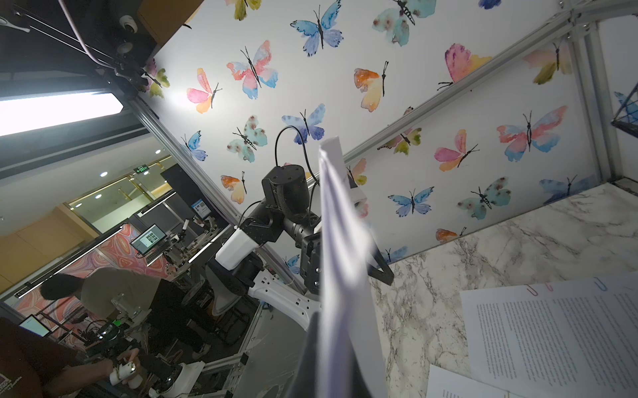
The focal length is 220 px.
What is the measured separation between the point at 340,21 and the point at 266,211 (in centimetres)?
50.2

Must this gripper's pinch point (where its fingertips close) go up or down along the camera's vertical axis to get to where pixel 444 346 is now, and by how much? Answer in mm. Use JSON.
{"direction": "down", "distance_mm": 263}

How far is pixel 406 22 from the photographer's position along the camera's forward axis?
1.804 feet

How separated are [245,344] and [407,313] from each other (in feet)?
2.305

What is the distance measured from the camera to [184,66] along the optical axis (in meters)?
0.664

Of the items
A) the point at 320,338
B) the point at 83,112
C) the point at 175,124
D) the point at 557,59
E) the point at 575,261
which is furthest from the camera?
the point at 175,124

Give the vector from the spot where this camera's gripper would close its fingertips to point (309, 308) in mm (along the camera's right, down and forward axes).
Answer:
(-30, 219, 484)

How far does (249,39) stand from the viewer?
0.625 metres

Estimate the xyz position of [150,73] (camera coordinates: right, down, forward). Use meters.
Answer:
(-0.514, -0.350, 0.673)

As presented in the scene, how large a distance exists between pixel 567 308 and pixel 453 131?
1.435 ft

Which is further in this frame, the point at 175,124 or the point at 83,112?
the point at 175,124

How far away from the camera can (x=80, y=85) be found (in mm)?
564

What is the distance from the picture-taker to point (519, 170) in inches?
25.33

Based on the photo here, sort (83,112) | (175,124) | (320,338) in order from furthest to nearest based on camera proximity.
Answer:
(175,124)
(83,112)
(320,338)

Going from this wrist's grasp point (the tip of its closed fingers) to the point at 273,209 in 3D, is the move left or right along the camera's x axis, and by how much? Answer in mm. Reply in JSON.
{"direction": "left", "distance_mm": 82}

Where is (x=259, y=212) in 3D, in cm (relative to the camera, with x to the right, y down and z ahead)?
(-11.2, 2.5, 40.7)

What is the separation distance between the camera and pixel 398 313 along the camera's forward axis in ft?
2.073

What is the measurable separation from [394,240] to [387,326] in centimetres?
28.7

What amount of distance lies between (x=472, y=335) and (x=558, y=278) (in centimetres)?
21.2

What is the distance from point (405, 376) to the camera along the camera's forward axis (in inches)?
19.85

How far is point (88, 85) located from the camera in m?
0.579

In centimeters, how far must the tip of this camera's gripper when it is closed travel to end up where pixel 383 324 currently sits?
63.8

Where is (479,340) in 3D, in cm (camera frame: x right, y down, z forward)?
(33.6, 28.2, 47.2)

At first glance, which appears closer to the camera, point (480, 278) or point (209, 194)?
point (480, 278)

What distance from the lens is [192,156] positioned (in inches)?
30.52

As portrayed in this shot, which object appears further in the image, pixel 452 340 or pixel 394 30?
pixel 394 30

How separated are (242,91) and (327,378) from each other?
75.2cm
